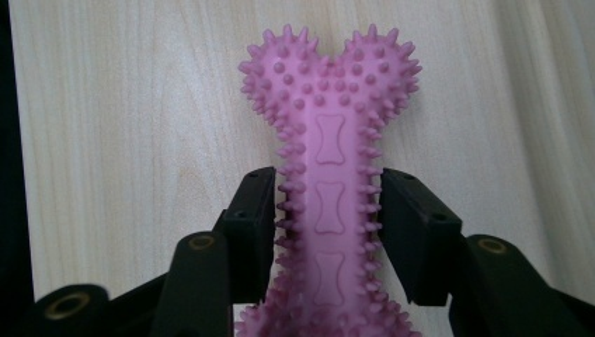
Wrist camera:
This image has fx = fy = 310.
- What distance separates pixel <150, 193> from the camera? No need to be exact.
- Around 5 inches.
- Let me know the depth of the spiky pink bone toy at <330, 204>. No need to be exact.
- Around 3 inches.
- depth of pixel <21, 243>
No need to be exact.
- Around 5 inches.
- Camera distance of pixel <312, 253>? No need to be exact.
- Around 3 inches.
